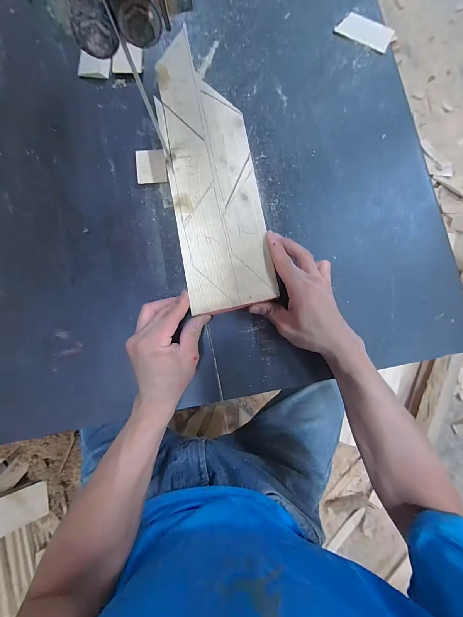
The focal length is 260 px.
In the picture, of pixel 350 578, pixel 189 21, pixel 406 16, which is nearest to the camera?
pixel 350 578

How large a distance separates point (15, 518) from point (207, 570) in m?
1.115

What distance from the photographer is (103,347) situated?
1.166 ft

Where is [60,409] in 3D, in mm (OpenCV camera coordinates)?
(-229, 135, 351)

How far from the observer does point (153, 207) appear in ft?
1.224

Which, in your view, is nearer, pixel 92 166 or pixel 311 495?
pixel 92 166

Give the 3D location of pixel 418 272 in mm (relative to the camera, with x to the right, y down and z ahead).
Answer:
(252, -49, 348)

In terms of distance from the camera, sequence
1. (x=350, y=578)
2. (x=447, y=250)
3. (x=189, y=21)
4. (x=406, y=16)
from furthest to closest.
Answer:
1. (x=406, y=16)
2. (x=189, y=21)
3. (x=447, y=250)
4. (x=350, y=578)

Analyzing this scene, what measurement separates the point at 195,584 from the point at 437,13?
206.2 centimetres

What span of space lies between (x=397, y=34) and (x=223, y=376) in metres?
1.720

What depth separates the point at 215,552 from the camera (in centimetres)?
26.4

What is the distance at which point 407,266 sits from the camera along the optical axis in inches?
13.71

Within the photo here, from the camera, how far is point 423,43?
115.8 cm

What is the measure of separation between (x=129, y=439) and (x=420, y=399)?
98.3cm

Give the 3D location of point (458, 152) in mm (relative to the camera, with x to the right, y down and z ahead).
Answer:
(990, -682, 1120)

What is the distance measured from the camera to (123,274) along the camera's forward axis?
0.365 metres

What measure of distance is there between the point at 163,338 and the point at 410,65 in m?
1.679

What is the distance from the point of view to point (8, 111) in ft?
1.290

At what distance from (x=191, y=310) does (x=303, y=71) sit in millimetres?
394

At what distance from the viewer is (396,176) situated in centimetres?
36.8

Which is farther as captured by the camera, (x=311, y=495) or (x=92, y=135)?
(x=311, y=495)

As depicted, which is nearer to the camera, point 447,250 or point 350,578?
point 350,578

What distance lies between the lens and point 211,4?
1.303 feet
